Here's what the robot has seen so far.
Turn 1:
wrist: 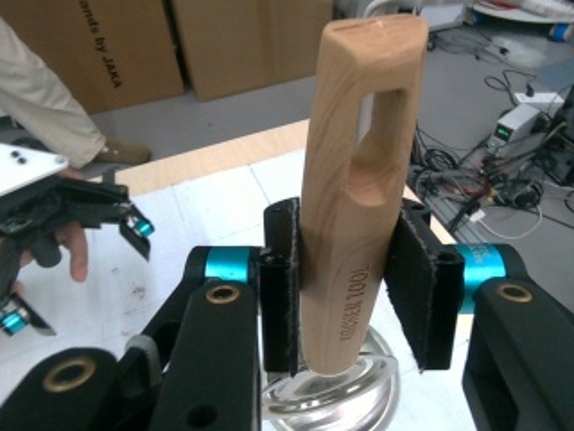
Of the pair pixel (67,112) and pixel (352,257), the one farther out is pixel (67,112).
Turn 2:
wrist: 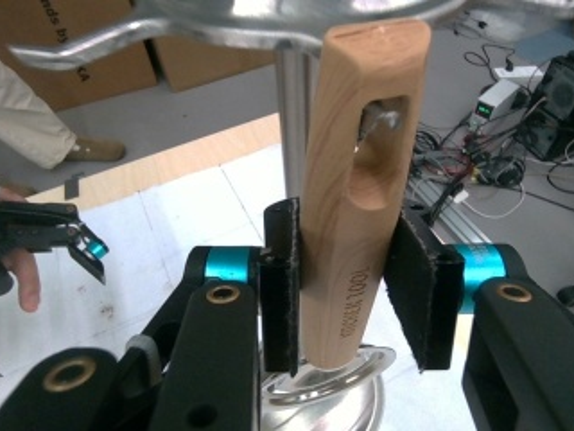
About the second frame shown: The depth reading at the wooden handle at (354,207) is 0.082m.
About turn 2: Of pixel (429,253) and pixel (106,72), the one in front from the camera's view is pixel (429,253).
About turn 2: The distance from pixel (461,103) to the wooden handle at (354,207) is 1.858m.
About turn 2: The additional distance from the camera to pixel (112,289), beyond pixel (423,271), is 0.409m.
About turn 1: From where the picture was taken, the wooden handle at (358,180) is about 0.087m away.
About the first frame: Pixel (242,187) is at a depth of 0.610m.
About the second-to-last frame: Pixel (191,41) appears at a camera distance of 1.697m.
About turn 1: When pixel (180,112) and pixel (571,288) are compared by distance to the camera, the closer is pixel (571,288).
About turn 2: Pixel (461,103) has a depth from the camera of 1.700m.
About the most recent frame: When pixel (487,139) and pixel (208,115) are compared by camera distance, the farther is pixel (208,115).
